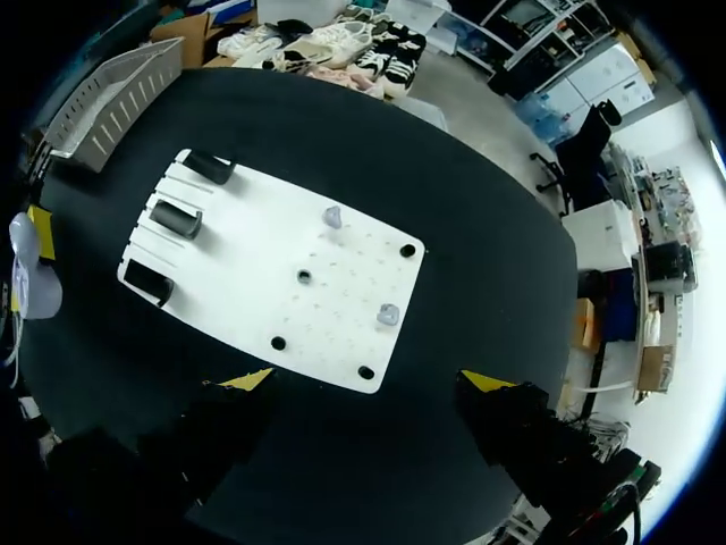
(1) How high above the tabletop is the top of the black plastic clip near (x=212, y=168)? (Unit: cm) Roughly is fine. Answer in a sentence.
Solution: Measured up from the tabletop, the highest point of the black plastic clip near (x=212, y=168) is at 4 centimeters.
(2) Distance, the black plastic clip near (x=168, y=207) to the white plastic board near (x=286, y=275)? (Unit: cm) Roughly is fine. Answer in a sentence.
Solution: The vector from the black plastic clip near (x=168, y=207) to the white plastic board near (x=286, y=275) has a length of 13 centimeters.
